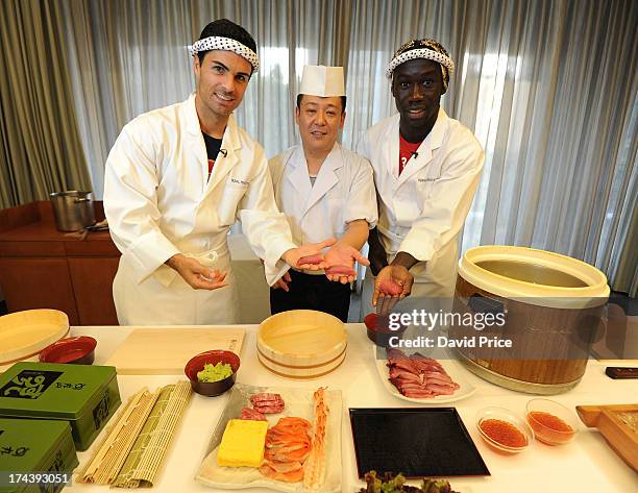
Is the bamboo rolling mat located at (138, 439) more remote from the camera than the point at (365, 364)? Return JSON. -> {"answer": false}
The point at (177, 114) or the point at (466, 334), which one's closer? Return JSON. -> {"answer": "point at (466, 334)"}
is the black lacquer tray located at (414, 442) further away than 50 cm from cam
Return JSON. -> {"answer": true}
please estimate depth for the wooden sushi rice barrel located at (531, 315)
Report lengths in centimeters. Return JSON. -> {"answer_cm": 100.0}
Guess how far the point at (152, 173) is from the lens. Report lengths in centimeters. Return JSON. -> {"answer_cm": 139.8}
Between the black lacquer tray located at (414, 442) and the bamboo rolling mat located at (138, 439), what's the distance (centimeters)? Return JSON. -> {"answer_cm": 57.7}
